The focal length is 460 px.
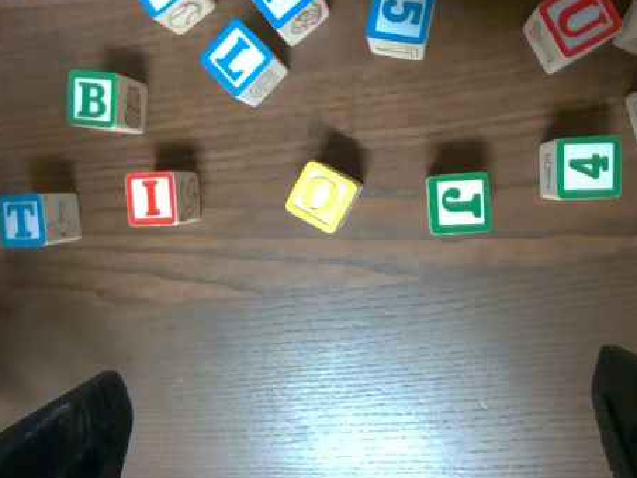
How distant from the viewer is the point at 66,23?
0.952 feet

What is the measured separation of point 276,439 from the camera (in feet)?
0.97

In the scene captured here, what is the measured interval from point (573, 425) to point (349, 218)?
7.03 inches

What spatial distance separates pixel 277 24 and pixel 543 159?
0.514 feet

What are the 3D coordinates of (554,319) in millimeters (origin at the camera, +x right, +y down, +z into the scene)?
(136, 47, 253)

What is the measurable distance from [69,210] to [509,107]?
0.888 ft

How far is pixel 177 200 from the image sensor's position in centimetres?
25.8

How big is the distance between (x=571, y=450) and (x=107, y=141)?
0.34 m

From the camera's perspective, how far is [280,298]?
284 mm

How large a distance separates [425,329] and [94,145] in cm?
23.6

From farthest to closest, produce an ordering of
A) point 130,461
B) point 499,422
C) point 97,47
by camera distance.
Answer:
point 130,461, point 97,47, point 499,422

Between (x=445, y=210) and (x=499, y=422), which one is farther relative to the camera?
(x=499, y=422)

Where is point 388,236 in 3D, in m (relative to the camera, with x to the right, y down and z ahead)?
(0.042, -0.001, 0.266)

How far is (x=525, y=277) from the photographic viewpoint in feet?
0.83

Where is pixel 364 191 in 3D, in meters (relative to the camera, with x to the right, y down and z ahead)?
(0.028, -0.027, 0.266)

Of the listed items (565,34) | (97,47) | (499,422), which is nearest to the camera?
(565,34)

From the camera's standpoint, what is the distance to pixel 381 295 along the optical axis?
27.1cm

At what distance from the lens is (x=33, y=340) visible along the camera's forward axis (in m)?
0.32

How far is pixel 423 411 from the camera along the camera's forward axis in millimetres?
274

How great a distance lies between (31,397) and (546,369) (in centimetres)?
34.0

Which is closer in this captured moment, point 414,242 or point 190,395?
point 414,242

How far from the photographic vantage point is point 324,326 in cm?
28.1

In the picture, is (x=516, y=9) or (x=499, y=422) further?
(x=499, y=422)
